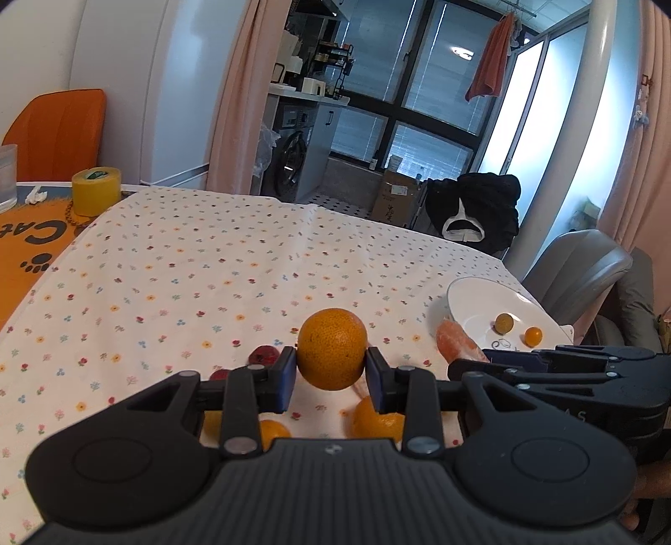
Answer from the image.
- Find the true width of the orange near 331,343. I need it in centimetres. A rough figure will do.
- Around 3 cm, I'd say.
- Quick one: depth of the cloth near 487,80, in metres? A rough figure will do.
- Its depth is about 1.54 m.
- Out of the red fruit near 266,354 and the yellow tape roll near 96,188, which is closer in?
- The closer one is the red fruit.
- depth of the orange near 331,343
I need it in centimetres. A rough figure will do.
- Looks like 14 cm.
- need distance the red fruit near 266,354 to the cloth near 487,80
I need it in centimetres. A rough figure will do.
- roughly 218 cm
